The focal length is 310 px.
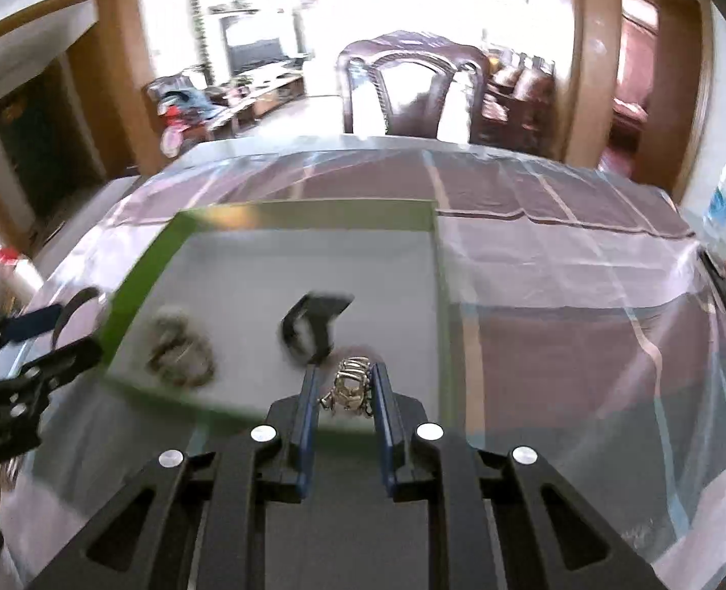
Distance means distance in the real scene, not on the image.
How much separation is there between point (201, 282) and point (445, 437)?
320mm

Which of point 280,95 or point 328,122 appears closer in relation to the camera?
point 328,122

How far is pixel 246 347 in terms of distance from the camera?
0.849 feet

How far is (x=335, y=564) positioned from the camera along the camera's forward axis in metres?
0.144

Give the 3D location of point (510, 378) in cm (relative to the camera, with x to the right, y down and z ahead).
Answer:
(12.0, 6.7, 22.9)

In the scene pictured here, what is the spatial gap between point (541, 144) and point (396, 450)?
8.595ft

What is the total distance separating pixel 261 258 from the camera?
33.6cm

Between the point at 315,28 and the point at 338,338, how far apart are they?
19.205 ft

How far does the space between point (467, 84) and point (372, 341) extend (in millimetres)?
796

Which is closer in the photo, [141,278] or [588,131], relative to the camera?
[141,278]

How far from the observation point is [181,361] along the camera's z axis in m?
0.232

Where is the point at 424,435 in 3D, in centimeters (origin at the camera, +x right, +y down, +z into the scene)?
(1.7, 3.7, 7.7)

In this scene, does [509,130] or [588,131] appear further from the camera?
[509,130]

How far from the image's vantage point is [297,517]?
0.549ft

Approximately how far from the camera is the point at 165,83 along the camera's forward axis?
6.861ft

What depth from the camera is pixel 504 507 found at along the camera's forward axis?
58 millimetres

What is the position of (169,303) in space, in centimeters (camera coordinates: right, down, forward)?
(-20.5, 1.0, 28.9)

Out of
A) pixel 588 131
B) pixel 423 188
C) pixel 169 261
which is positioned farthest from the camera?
pixel 588 131

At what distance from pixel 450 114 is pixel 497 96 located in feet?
5.814

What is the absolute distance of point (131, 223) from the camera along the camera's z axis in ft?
1.435

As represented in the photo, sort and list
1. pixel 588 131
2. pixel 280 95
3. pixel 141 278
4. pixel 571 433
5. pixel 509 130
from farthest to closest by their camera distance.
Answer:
pixel 280 95, pixel 509 130, pixel 588 131, pixel 141 278, pixel 571 433

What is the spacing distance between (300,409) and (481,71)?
911mm

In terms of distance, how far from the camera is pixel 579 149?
4.975ft
